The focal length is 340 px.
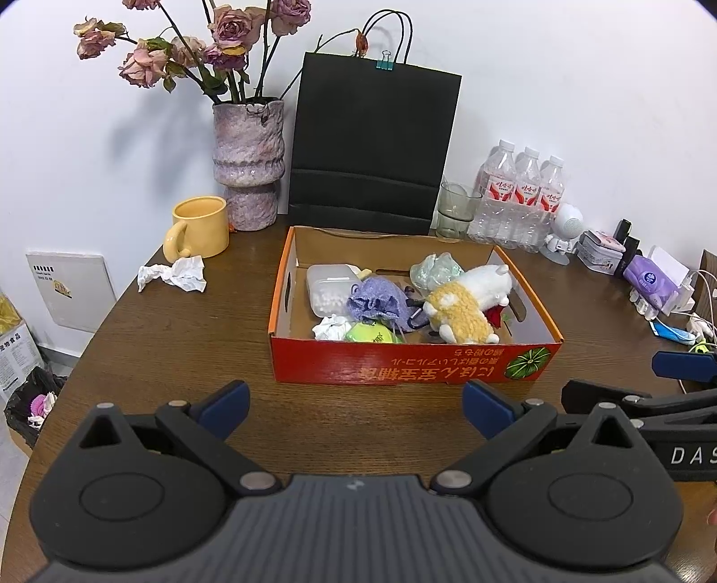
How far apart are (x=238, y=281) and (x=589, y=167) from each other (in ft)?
2.561

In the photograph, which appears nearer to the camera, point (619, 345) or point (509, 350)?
point (509, 350)

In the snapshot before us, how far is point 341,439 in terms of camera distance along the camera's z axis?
0.986 feet

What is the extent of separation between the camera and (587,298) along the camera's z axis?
0.572m

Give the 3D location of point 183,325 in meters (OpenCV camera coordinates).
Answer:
(-0.223, 0.033, 0.389)

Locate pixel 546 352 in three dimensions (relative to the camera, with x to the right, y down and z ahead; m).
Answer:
(0.220, 0.061, 0.343)

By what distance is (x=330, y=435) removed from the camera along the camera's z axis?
11.90 inches

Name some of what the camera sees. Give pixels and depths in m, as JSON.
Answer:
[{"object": "printed pumpkin", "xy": [527, 363], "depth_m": 0.353}, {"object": "crumpled white tissue", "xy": [329, 327], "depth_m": 0.370}, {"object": "translucent plastic case", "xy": [329, 282], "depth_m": 0.393}, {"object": "yellow ceramic mug", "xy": [196, 228], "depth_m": 0.473}, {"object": "black paper bag", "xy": [371, 143], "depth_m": 0.501}, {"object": "round brown wooden table", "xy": [179, 340], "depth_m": 0.368}]

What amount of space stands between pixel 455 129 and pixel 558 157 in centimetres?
25.1

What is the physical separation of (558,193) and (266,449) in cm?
70.1

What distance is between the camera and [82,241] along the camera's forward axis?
2.313ft

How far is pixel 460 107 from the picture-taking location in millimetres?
550

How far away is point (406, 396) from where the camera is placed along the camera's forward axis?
0.349 meters

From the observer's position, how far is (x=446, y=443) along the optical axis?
30.6 centimetres

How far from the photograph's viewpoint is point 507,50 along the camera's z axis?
465mm

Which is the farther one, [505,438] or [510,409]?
[510,409]

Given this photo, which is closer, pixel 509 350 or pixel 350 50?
pixel 509 350

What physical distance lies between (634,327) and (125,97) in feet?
3.890
